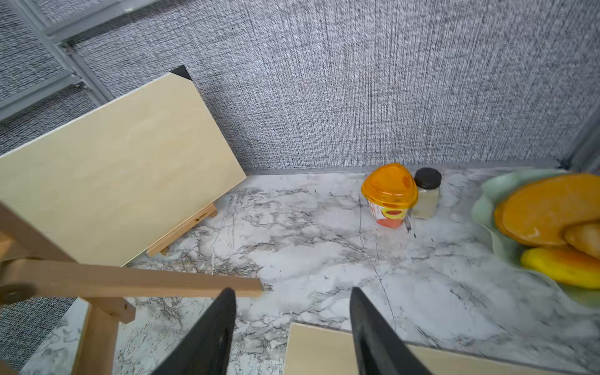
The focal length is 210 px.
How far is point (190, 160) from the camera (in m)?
0.53
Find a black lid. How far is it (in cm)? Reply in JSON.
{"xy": [428, 177], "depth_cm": 39.3}
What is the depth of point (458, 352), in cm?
30.9
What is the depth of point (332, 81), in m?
0.47
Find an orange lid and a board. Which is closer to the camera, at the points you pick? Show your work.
Orange lid: pixel (388, 186), depth ≈ 40.1 cm
Board: pixel (109, 181), depth ≈ 45.3 cm
Compare the depths: 40.1 < 45.3
Answer: orange lid
